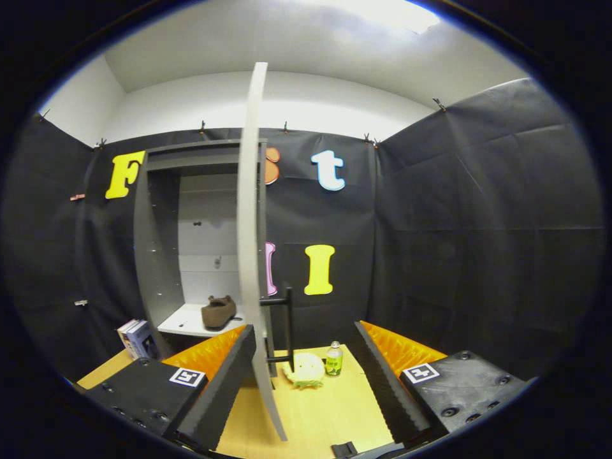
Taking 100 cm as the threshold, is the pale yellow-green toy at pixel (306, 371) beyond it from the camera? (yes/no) no
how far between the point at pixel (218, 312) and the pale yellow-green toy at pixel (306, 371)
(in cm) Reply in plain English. Straight-line distance, the point at pixel (218, 312) to the pale yellow-green toy at pixel (306, 371): 39.4 cm.
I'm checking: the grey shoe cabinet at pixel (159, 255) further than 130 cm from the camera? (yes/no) no
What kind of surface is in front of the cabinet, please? A light wood-coloured tabletop
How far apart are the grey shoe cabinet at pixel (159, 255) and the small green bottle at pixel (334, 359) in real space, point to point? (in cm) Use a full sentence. The actual distance between the grey shoe cabinet at pixel (159, 255) and the small green bottle at pixel (334, 359) is close to 73.5 cm.
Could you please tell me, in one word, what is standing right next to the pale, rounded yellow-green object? Bottle
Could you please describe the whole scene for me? A grey cabinet stands open against walls hung with black sheeting, and a brown item rests on a white shelf inside it. Large colourful letters are fixed to the sheeting, and a few small objects sit in front of the cabinet. Two gripper jaws with orange inner pads reach in from the lower part of the view.
